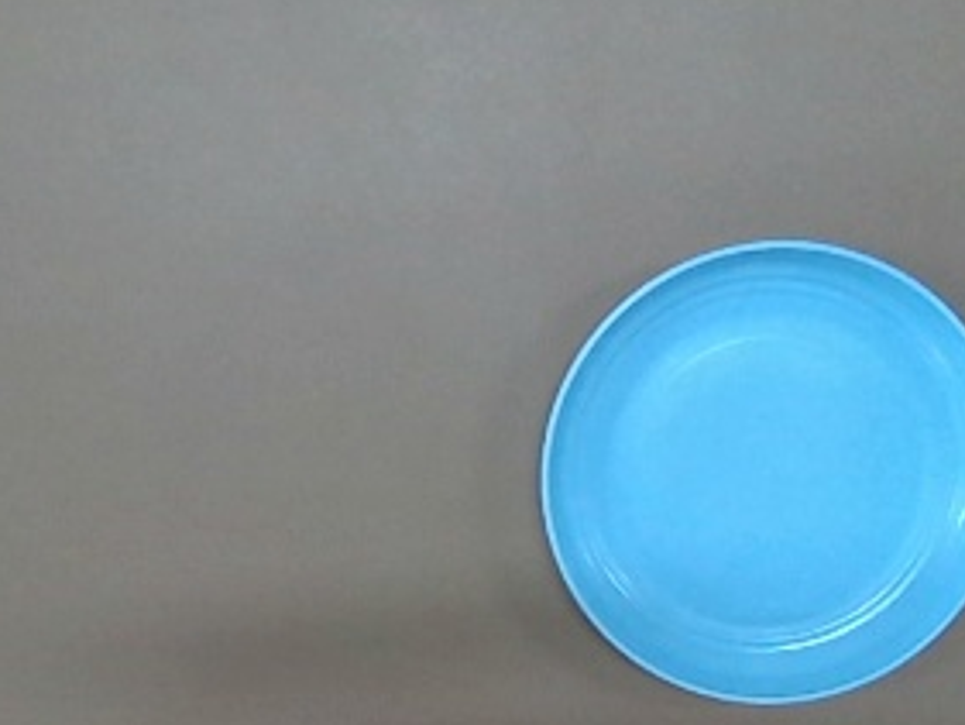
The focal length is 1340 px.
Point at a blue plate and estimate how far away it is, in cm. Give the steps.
Position in the image: (777, 438)
Opposite edges: (777, 242), (777, 702)
Size in pixels = 702 - 242 = 460 px
Actual size: about 19.7 cm
Distance = focal length * actual size / size in pixels = 1340 * 19.7 / 460 = 57.4 cm
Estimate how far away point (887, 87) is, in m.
0.557
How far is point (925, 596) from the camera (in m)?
0.574
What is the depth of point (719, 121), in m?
0.561
